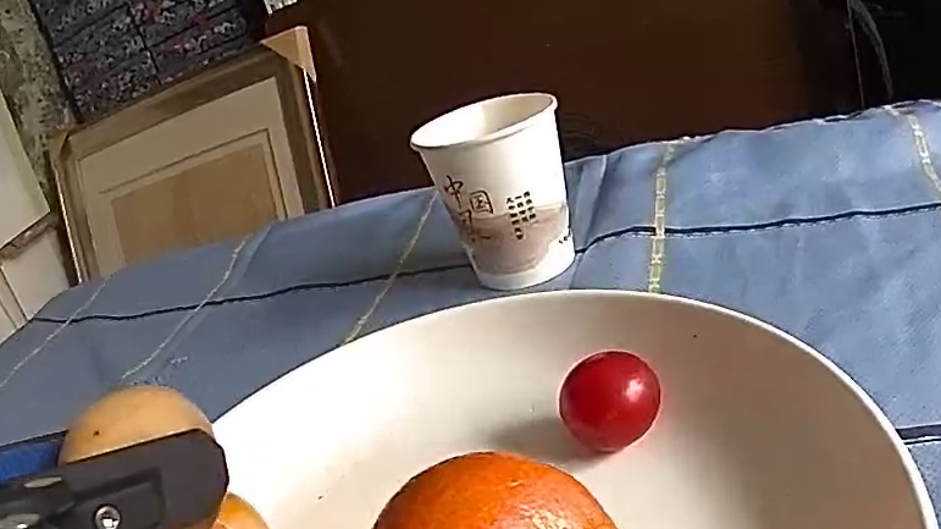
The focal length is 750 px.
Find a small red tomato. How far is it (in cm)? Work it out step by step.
Location: (607, 401)
Opposite edges: (574, 435), (646, 362)
Apparent size = sqrt((646 - 574)^2 + (435 - 362)^2) = 103 px
True size ≈ 3.3 cm
Depth = focal length * true size / apparent size = 750 * 3.3 / 103 = 24.0 cm
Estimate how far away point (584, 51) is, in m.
1.08
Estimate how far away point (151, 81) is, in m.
1.35
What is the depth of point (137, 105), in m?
1.25
